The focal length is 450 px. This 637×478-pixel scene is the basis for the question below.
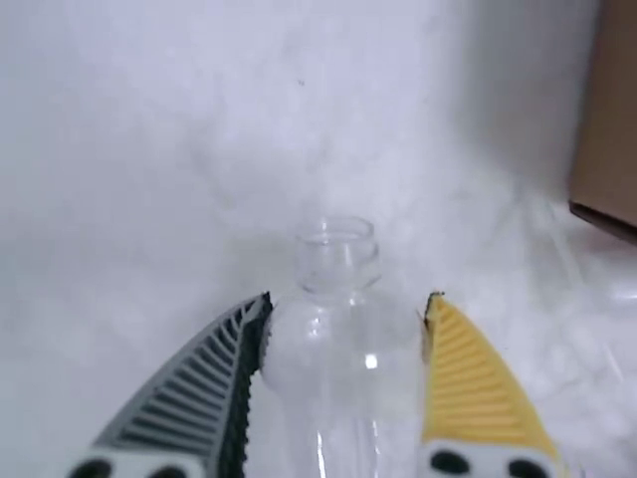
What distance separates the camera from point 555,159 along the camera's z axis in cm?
12.3

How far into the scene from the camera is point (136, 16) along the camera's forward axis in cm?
11.5

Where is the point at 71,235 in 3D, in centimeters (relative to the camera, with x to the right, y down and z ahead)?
(-7.3, -0.2, 13.2)

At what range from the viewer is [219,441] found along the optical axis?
82 millimetres

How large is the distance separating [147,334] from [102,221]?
3.7 centimetres

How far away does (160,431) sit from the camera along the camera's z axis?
82 mm

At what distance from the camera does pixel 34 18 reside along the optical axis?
0.381ft

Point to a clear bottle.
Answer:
[333, 340]

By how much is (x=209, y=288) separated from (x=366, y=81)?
7.5 centimetres

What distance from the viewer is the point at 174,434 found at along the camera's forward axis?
82 mm

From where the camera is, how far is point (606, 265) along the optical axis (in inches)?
5.13

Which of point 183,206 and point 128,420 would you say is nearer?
point 128,420

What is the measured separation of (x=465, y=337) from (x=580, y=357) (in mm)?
56

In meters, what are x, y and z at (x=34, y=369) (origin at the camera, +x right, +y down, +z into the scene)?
(-0.092, 0.041, 0.146)

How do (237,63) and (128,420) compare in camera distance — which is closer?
(128,420)

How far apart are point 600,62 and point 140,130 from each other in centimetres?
11.9

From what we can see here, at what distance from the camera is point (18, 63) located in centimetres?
11.9
